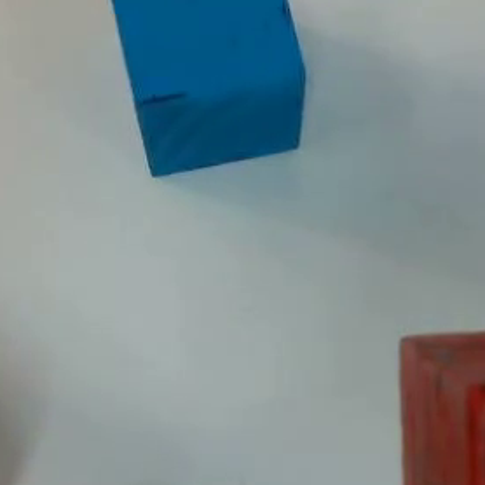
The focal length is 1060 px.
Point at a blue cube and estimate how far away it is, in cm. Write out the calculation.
Position in the image: (203, 9)
Endpoints: (126, 67), (293, 31)
Size in the image = sqrt((293 - 126)**2 + (67 - 31)**2) = 171 px
Actual size ~ 4.9 cm
Distance from the camera = focal length * actual size / size in the image = 1060 * 4.9 / 171 = 30.4 cm
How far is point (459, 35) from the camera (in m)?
0.362
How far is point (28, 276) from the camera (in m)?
0.338
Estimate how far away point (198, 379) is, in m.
0.331
